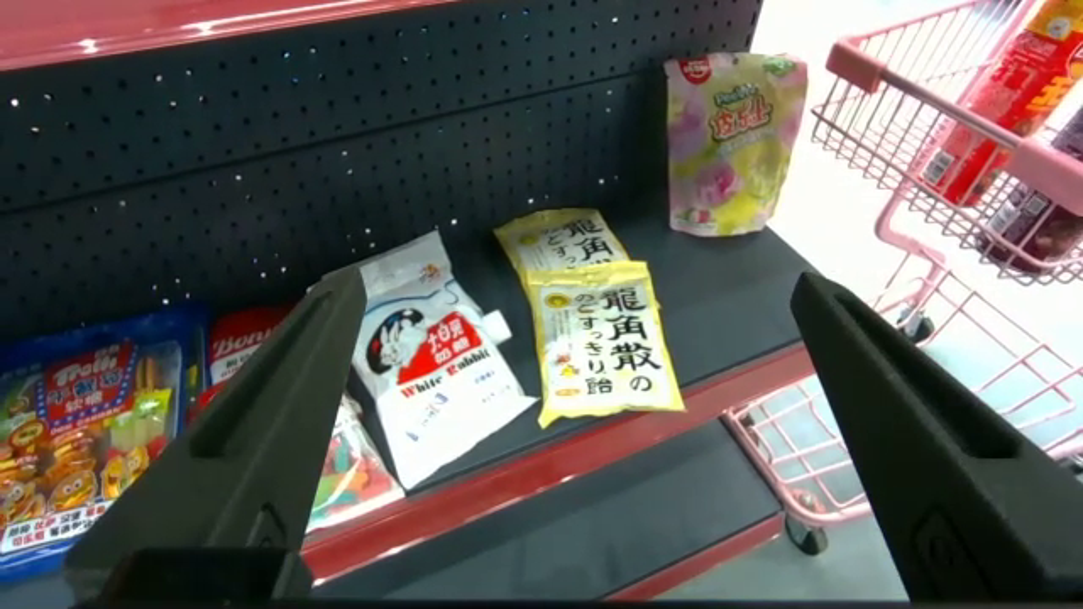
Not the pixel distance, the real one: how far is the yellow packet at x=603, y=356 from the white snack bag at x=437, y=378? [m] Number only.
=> 0.155
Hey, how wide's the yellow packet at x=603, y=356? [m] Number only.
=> 0.124
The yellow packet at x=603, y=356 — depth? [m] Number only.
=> 0.524
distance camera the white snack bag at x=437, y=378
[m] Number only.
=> 0.495
